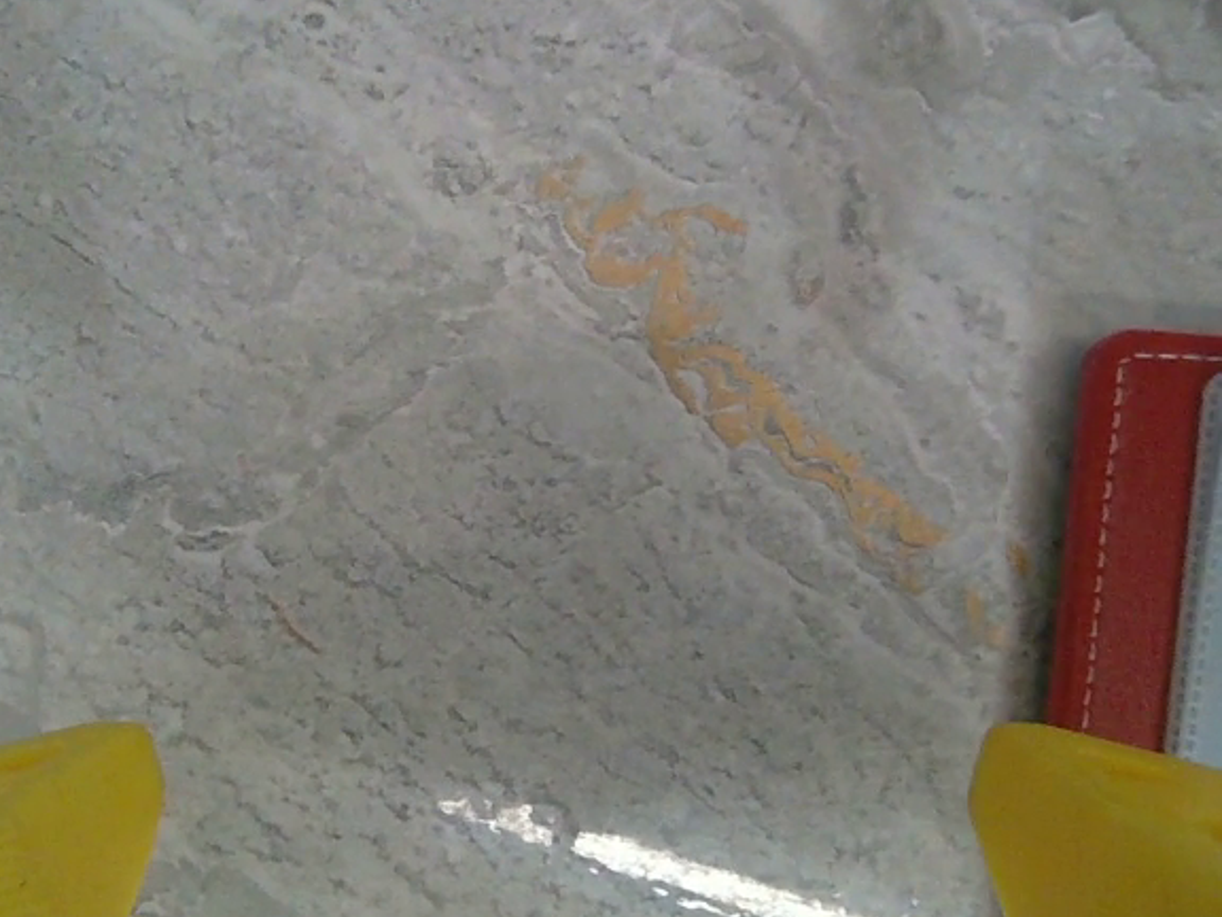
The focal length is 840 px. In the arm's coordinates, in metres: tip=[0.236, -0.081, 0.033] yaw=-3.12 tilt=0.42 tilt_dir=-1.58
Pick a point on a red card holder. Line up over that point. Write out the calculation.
Red card holder: at (1144, 381)
Where the gripper would land: (563, 710)
Error right in the image ≈ 0.073 m
Error up in the image ≈ 0.044 m
Image right, in the arm's axes = (cos(yaw), sin(yaw)) = (cos(-3.12), sin(-3.12)) = (-1.000, -0.022)
Image up, in the arm's axes = (-sin(yaw), cos(yaw)) = (0.022, -1.000)
Move = error right · image right + error up · image up = 0.073 · (-1.000, -0.022) + 0.044 · (0.022, -1.000) = (-0.072, -0.046) m
New position = tip + move = (0.236, -0.081) + (-0.072, -0.046) = (0.164, -0.127) m
Length of the move = √((-0.072)² + (-0.046)²) = 0.085 m
Already lined up (within 0.02 m)? 0.085 ≥ 0.02, so no
